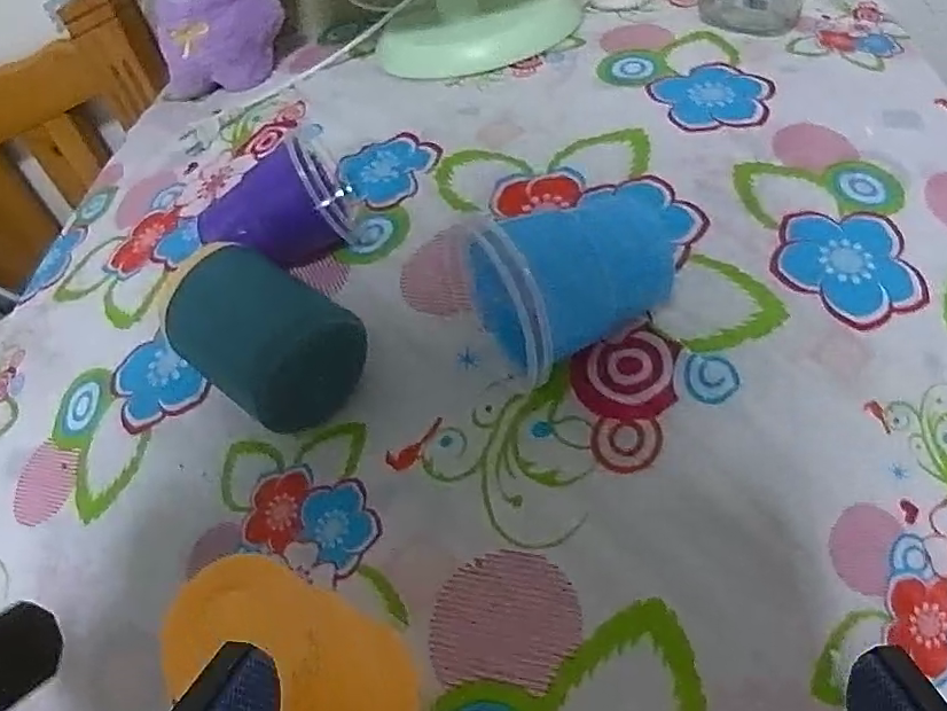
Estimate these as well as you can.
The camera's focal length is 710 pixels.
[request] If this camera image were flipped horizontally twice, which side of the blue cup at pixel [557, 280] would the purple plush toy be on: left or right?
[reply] Left
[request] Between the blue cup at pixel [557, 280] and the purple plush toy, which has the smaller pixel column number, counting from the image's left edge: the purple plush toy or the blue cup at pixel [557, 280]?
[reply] The purple plush toy
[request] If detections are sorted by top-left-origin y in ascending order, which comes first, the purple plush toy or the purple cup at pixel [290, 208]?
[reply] The purple plush toy
